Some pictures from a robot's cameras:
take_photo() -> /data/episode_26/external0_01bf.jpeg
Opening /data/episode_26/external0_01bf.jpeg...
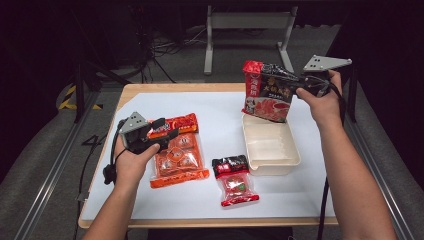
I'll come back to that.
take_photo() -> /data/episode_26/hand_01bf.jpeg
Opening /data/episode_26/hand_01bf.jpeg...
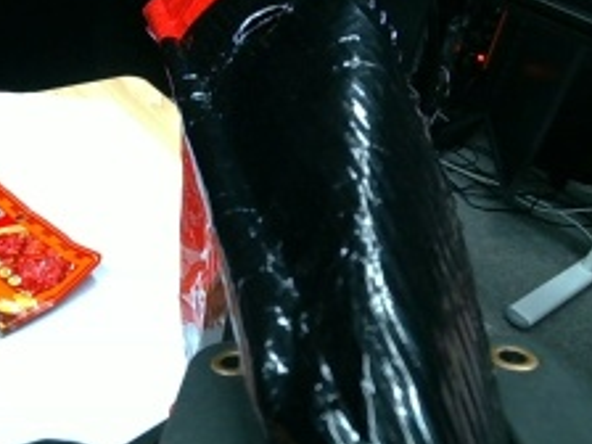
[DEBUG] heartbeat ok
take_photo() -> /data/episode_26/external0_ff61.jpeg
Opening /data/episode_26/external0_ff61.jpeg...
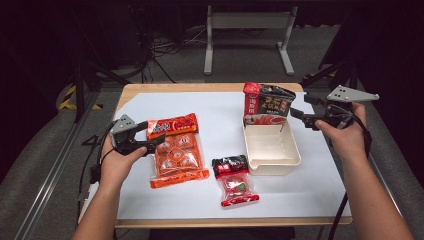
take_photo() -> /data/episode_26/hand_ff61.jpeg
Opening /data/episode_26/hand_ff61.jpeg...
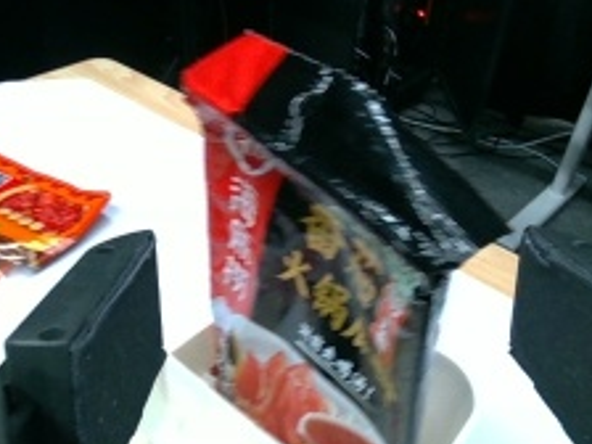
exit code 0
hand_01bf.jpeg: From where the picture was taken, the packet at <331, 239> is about 62 millimetres away.
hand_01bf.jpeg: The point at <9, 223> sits 439 millimetres from the camera.
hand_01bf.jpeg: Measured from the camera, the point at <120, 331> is 389 millimetres away.
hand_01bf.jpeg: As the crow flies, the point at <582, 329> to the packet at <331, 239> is 1593 millimetres.
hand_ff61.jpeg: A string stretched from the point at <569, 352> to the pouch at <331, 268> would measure 128 millimetres.
